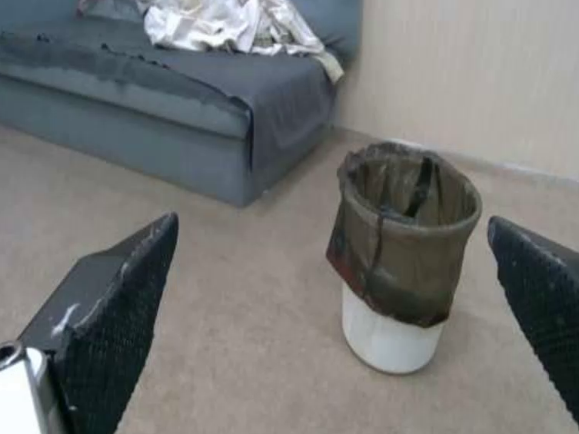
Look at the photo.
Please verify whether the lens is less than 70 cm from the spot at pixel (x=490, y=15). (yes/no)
no
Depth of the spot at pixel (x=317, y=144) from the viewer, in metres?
around 1.551 m
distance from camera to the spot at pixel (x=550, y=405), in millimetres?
around 657 mm
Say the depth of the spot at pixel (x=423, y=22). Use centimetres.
around 148.2 cm
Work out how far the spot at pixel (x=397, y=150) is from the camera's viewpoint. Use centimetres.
around 76.7 cm
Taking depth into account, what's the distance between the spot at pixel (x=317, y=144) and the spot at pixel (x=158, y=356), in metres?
around 1.019 m
